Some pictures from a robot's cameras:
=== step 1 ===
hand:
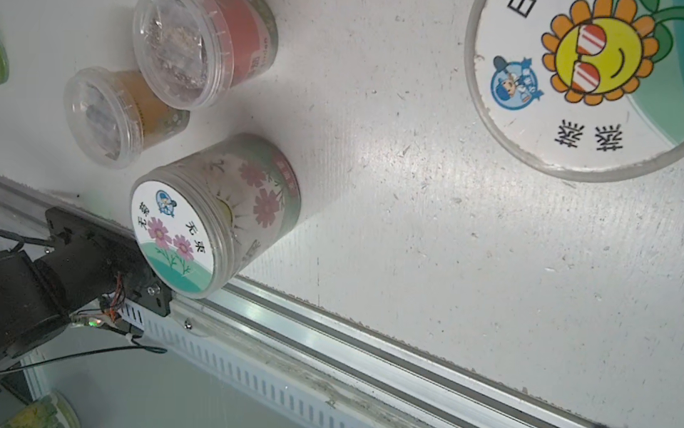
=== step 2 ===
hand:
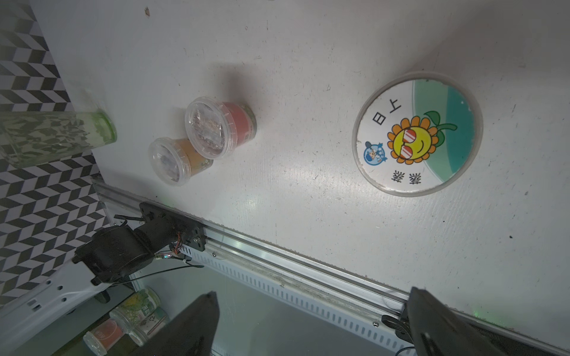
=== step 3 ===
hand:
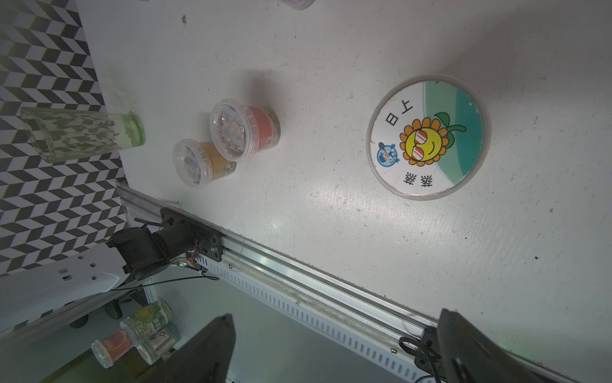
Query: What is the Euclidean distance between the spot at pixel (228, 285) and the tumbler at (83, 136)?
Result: 35.9 centimeters
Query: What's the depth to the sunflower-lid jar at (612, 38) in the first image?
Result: 14.8 centimeters
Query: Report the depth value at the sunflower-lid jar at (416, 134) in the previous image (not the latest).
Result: 13.9 centimeters
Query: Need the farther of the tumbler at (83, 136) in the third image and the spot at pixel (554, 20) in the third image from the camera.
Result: The tumbler at (83, 136) in the third image
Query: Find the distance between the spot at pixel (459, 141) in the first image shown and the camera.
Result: 27.2 centimeters
